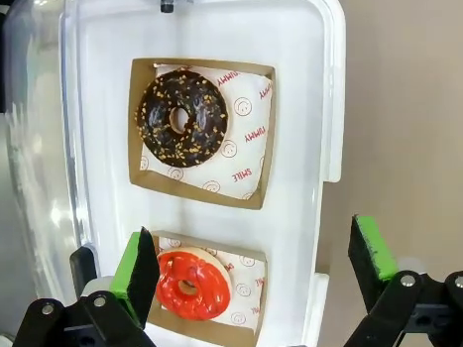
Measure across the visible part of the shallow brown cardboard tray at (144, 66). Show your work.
Physical size ≈ 13.5 cm
Opposite edges: (195, 199), (206, 60)
Size in the image = √((206 − 195)² + (199 − 60)²) = 139 px
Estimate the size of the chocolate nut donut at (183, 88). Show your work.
Physical size ≈ 9.2 cm
Opposite edges: (149, 85), (216, 152)
Size in the image = √((216 − 149)² + (152 − 85)²) = 95 px
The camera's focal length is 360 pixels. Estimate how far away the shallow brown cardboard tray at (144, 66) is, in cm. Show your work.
Distance from the camera = focal length × physical size ÷ size in the image = 360 × 13.5 ÷ 139 = 35.0 cm
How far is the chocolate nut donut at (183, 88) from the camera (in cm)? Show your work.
Distance from the camera = focal length × physical size ÷ size in the image = 360 × 9.2 ÷ 95 = 34.9 cm
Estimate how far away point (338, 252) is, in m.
0.340
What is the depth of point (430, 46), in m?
0.284
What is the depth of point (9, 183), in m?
1.757
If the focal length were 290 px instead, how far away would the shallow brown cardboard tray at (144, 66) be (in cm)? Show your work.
Distance from the camera = focal length × physical size ÷ size in the image = 290 × 13.5 ÷ 139 = 28.2 cm
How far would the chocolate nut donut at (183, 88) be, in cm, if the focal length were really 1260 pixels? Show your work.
Distance from the camera = focal length × physical size ÷ size in the image = 1260 × 9.2 ÷ 95 = 122.0 cm
